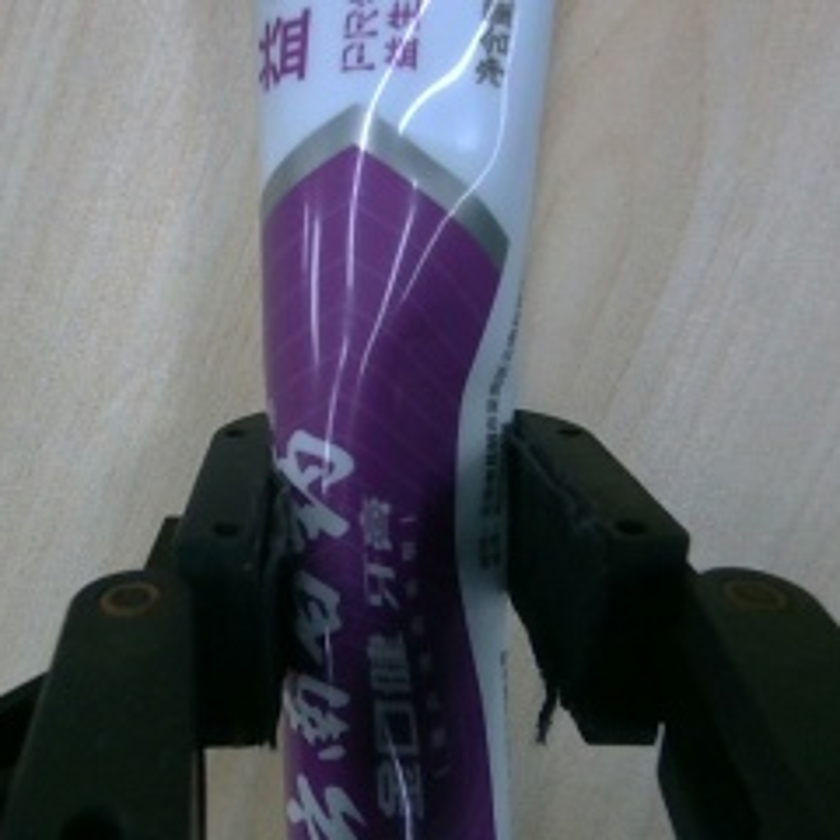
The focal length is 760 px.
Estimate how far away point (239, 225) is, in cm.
10.5
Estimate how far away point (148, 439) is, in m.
0.110
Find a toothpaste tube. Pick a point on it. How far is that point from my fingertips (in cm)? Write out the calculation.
Where the fingertips would meet: pixel (404, 463), depth ≈ 11.2 cm
Toothpaste tube: pixel (400, 82), depth ≈ 7.4 cm
Ahead = object depth - fingertip depth = 7.4 - 11.2 = -3.8 cm
Right of the fingertips ≈ -0.4 cm
Down from the fingertips ≈ -3.9 cm
Total distance = √(ahead² + right² + down²) = √((-3.8)² + (-0.4)² + (-3.9)²) = 5.5 cm
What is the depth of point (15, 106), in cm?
10.3
